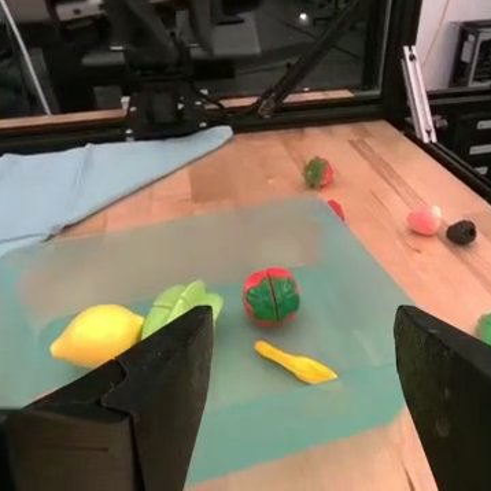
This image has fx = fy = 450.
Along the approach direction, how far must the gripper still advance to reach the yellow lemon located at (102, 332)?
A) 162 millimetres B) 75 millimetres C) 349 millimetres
A
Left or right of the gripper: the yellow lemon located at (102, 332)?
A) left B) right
A
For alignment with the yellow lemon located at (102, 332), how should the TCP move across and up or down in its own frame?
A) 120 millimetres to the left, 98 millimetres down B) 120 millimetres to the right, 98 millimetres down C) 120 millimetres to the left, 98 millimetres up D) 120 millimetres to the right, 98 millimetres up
A
